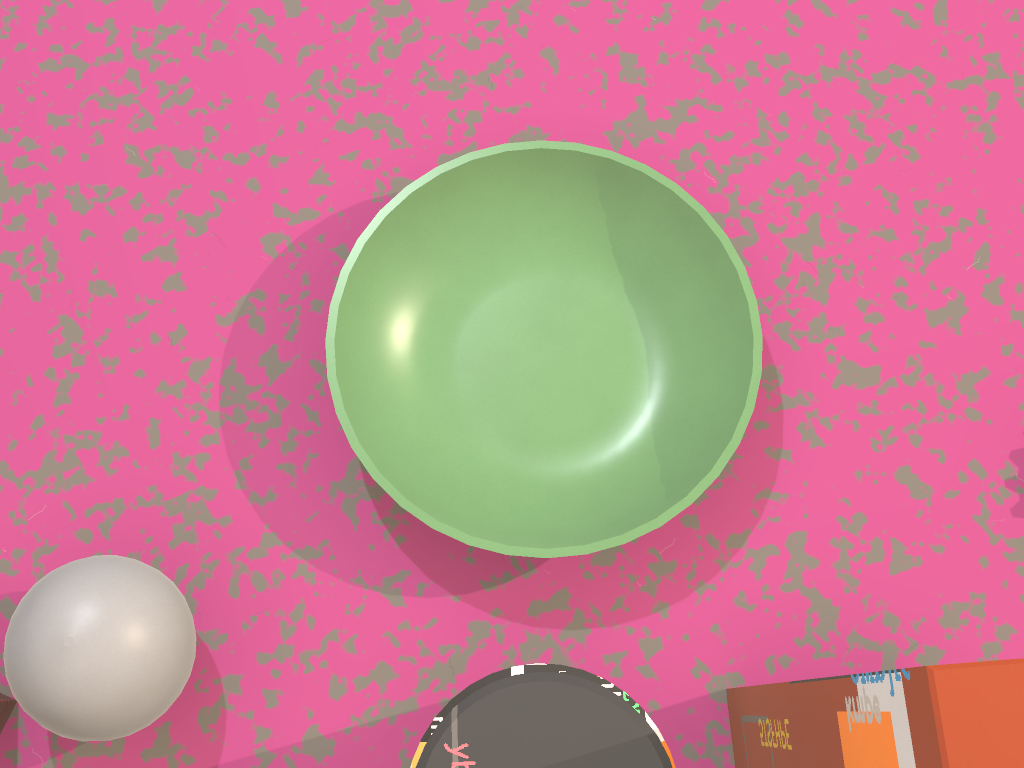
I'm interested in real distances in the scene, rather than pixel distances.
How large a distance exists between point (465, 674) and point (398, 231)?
15.3cm

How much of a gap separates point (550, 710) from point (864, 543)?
0.193 m

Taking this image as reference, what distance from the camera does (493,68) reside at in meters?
0.454

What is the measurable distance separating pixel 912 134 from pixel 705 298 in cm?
11.0

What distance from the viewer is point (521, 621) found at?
39.8cm

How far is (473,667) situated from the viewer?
0.395 m

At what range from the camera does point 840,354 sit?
0.422 metres

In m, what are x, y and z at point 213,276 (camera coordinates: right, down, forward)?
(-0.109, -0.039, 0.433)

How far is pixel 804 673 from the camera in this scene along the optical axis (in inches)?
15.48

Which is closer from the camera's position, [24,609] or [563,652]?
[24,609]

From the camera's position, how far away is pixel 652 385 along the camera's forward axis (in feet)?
1.363

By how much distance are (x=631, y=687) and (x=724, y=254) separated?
5.85 inches

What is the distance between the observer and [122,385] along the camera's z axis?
0.422m

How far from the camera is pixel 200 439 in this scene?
0.416m

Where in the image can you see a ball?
[100,648]

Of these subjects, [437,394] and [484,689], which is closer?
[484,689]

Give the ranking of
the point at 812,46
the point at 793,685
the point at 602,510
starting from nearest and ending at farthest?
the point at 793,685, the point at 602,510, the point at 812,46

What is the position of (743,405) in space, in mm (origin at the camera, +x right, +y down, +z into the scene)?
(76, 7, 388)
